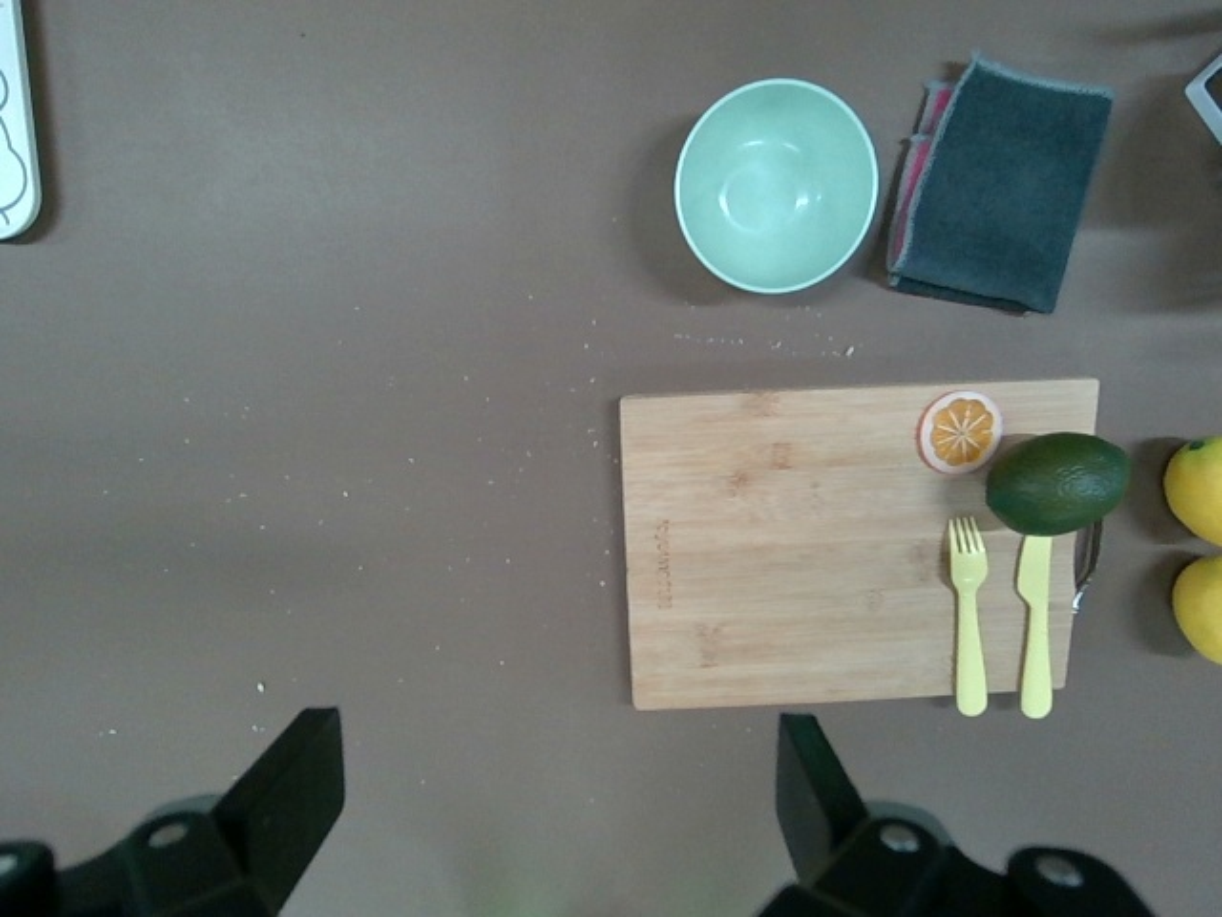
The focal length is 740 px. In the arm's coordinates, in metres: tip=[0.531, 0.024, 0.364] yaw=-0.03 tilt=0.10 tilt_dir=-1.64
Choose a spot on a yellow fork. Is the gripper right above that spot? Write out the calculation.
Yellow fork: at (969, 562)
Where the gripper would land: (597, 437)
Gap right in the picture ≈ 0.261 m
Gap up in the picture ≈ -0.087 m
Picture right, in the arm's axes = (cos(yaw), sin(yaw)) = (cos(-0.03), sin(-0.03)) = (1.000, -0.030)
Picture up, in the arm's axes = (-sin(yaw), cos(yaw)) = (0.030, 1.000)
Move = gap right × picture right + gap up × picture up = 0.261 × (1.000, -0.030) + (-0.087) × (0.030, 1.000) = (0.258, -0.095) m
Goal = tip + move = (0.531, 0.024) + (0.258, -0.095) = (0.789, -0.071) m
Distance to move = √(0.258² + (-0.095)²) = 0.275 m
Lined up (within 0.02 m)? 0.275 ≥ 0.02, so no
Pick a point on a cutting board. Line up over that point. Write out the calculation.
Cutting board: at (787, 514)
Where the gripper would land: (597, 437)
Gap right in the picture ≈ 0.134 m
Gap up in the picture ≈ -0.054 m
Picture right, in the arm's axes = (cos(yaw), sin(yaw)) = (cos(-0.03), sin(-0.03)) = (1.000, -0.030)
Picture up, in the arm's axes = (-sin(yaw), cos(yaw)) = (0.030, 1.000)
Move = gap right × picture right + gap up × picture up = 0.134 × (1.000, -0.030) + (-0.054) × (0.030, 1.000) = (0.132, -0.058) m
Goal = tip + move = (0.531, 0.024) + (0.132, -0.058) = (0.663, -0.034) m
Distance to move = √(0.132² + (-0.058)²) = 0.144 m
Lined up before moving (within 0.02 m)? 0.144 ≥ 0.02, so no
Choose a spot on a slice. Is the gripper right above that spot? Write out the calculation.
Slice: at (961, 425)
Where the gripper would land: (597, 437)
Gap right in the picture ≈ 0.249 m
Gap up in the picture ≈ 0.010 m
Picture right, in the arm's axes = (cos(yaw), sin(yaw)) = (cos(-0.03), sin(-0.03)) = (1.000, -0.030)
Picture up, in the arm's axes = (-sin(yaw), cos(yaw)) = (0.030, 1.000)
Move = gap right × picture right + gap up × picture up = 0.249 × (1.000, -0.030) + 0.010 × (0.030, 1.000) = (0.249, 0.003) m
Goal = tip + move = (0.531, 0.024) + (0.249, 0.003) = (0.780, 0.027) m
Distance to move = √(0.249² + 0.003²) = 0.249 m
Lined up (within 0.02 m)? 0.249 ≥ 0.02, so no
